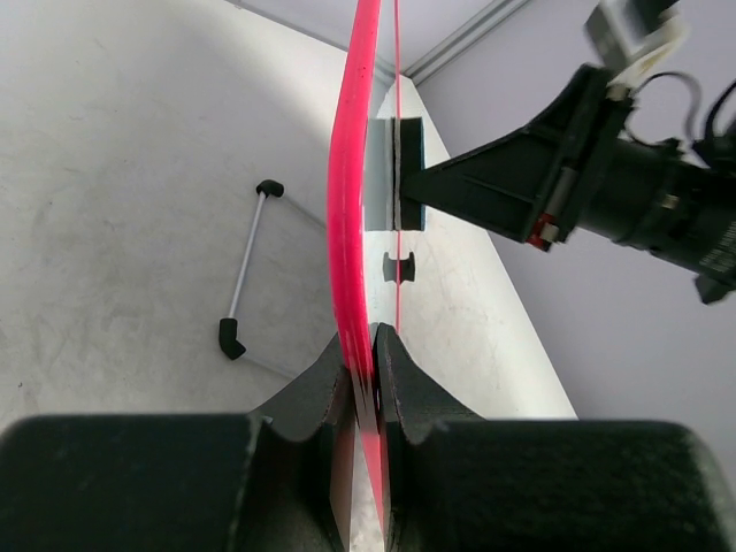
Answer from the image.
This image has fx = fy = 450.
<question>Estimate depth: the surface at 166,360. [mm] Spell it out.</question>
<answer>Two hundred forty-eight millimetres.</answer>
<question>What's nearer the camera in this picture, the surface at 360,404 or the surface at 68,198?</question>
<answer>The surface at 360,404.</answer>
<question>Nearer to camera: the surface at 355,478, or the surface at 408,60?</question>
<answer>The surface at 355,478.</answer>
<question>i need the depth for the surface at 234,44
[mm] Spell it out.</question>
<answer>Four hundred twenty-nine millimetres.</answer>
